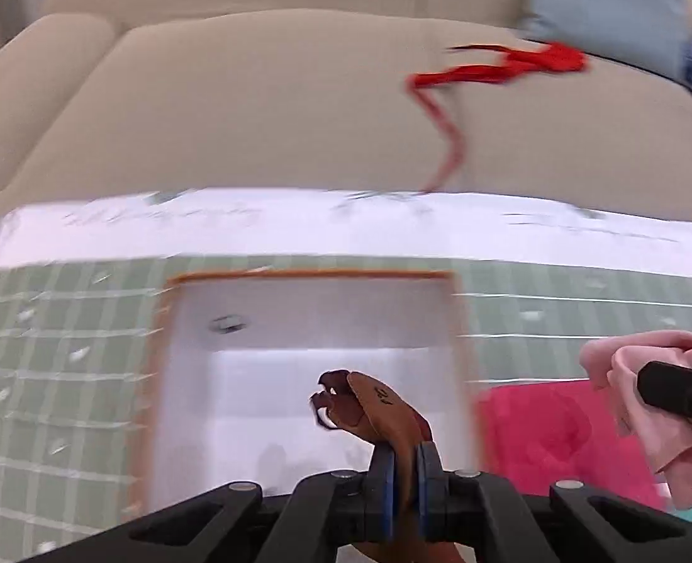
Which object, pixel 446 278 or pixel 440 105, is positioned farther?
pixel 440 105

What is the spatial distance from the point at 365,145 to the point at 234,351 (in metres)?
0.342

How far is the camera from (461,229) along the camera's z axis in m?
0.522

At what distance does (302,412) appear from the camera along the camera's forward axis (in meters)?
0.384

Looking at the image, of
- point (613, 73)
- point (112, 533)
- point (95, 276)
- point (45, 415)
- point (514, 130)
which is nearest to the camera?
point (112, 533)

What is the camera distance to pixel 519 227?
52.9 cm

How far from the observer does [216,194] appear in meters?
0.552

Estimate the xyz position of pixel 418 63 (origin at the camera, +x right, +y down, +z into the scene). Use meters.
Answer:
(0.115, -0.387, 0.761)

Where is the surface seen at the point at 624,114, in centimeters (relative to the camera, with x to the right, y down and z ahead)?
(48.8, -32.1, 70.9)

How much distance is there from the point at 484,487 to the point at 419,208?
478 millimetres

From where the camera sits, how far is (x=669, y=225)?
1.825 ft

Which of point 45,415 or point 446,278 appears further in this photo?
point 45,415

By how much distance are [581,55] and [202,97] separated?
711mm

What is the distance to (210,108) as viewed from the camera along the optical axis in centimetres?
67.2

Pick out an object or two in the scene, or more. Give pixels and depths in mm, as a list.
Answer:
- brown leather strap [373,410]: 131 mm
- green checked tablecloth [44,373]: 398 mm
- bright pink cloth [545,431]: 258 mm
- red ribbon [502,68]: 711 mm

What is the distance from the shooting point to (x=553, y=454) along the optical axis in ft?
0.813

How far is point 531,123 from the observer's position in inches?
26.17

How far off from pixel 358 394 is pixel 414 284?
0.210 m
